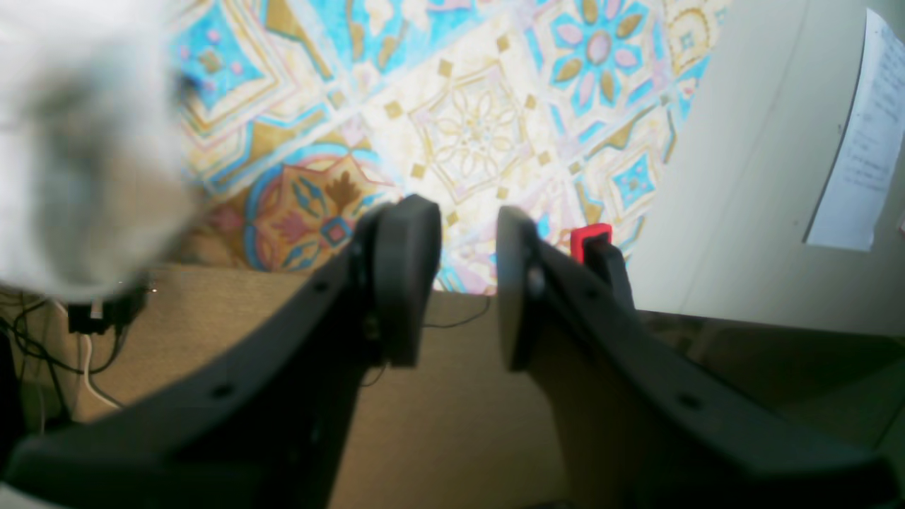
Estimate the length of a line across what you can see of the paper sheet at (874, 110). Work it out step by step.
True size ≈ 19.8 cm
Edges: (837, 248), (895, 36)
Size in pixels = √((895 − 837)² + (248 − 36)²) = 220 px
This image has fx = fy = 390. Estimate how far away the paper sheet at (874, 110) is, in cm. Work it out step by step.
Distance from the camera = focal length × true size ÷ size in pixels = 390 × 19.8 ÷ 220 = 35.1 cm
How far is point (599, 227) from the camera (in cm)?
25.9
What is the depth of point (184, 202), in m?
0.174
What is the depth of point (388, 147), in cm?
19.8
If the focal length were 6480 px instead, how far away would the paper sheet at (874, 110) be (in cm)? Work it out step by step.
Distance from the camera = focal length × true size ÷ size in pixels = 6480 × 19.8 ÷ 220 = 583.2 cm
